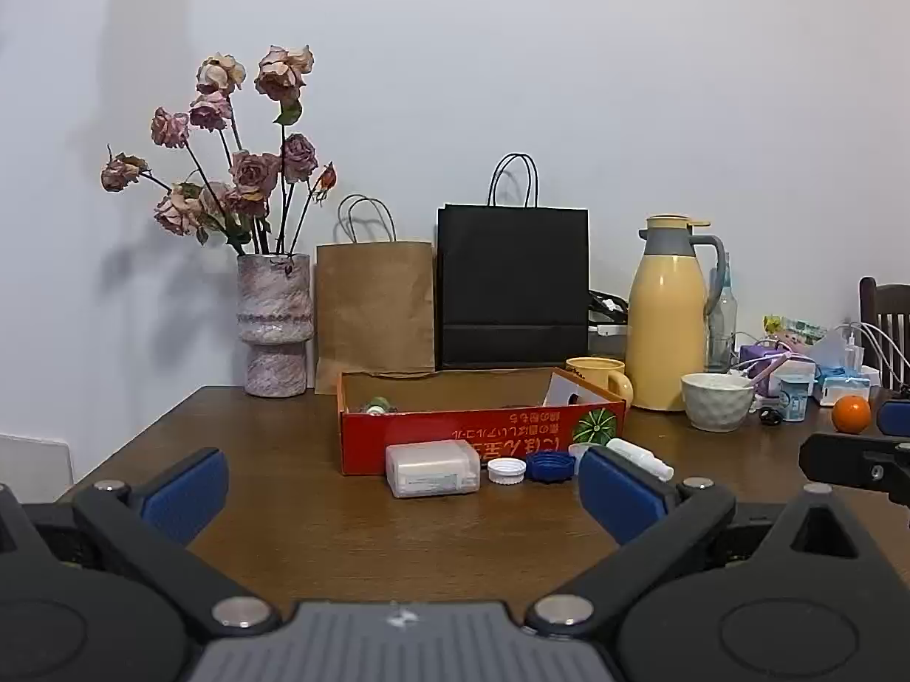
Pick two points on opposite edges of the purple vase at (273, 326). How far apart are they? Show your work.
True size ≈ 12.2 cm
Edge pixels: (238, 326), (312, 326)
Size in pixels = 312 − 238 = 74 px
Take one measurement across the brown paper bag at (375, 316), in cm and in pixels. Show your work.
True size ≈ 20.6 cm
Edge pixels: (316, 318), (433, 316)
Size in pixels = √((433 − 316)² + (318 − 316)²) = 117 px
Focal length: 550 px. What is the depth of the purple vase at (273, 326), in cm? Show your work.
Depth = focal length × true size / size in pixels = 550 × 12.2 / 74 = 90.7 cm
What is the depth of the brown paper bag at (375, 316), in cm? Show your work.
Depth = focal length × true size / size in pixels = 550 × 20.6 / 117 = 96.8 cm
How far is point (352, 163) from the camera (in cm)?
98.1
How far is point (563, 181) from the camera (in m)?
1.002
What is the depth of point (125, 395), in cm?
100.1
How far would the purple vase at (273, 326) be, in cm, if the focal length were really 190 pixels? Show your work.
Depth = focal length × true size / size in pixels = 190 × 12.2 / 74 = 31.3 cm
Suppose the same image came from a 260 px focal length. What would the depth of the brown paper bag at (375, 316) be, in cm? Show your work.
Depth = focal length × true size / size in pixels = 260 × 20.6 / 117 = 45.8 cm
